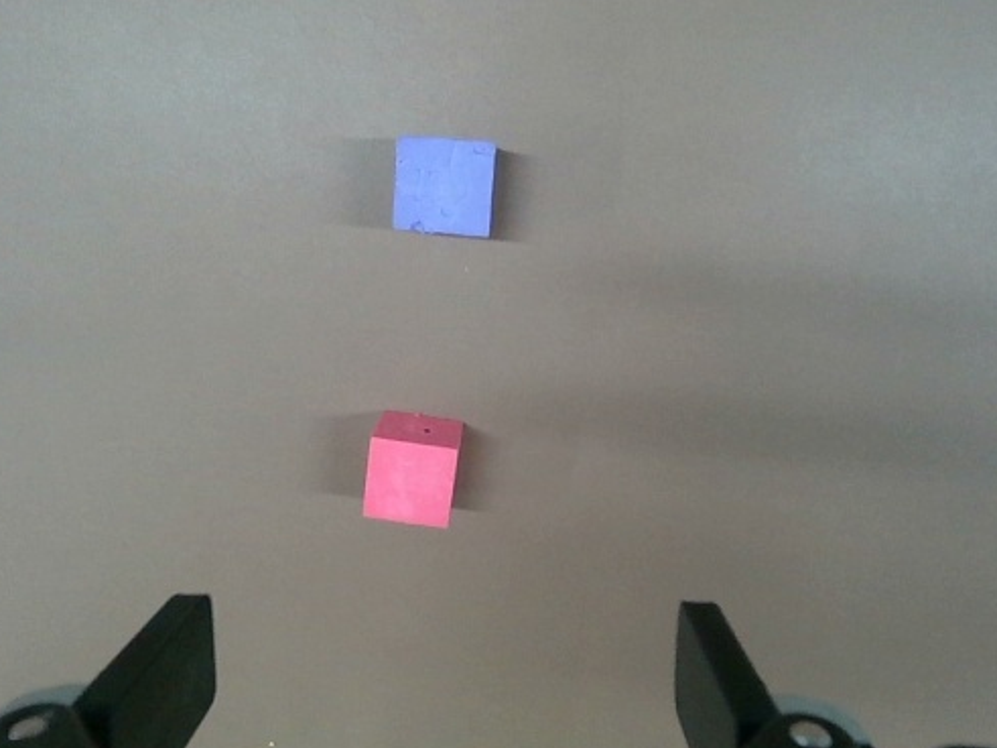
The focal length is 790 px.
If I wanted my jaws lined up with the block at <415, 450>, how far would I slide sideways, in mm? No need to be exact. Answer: left 45
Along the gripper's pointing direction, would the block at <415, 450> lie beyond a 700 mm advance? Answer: Nope.
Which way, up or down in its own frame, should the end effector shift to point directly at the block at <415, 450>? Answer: down
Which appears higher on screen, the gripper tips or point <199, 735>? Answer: The gripper tips.
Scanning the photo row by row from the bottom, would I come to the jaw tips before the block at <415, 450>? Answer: Yep.
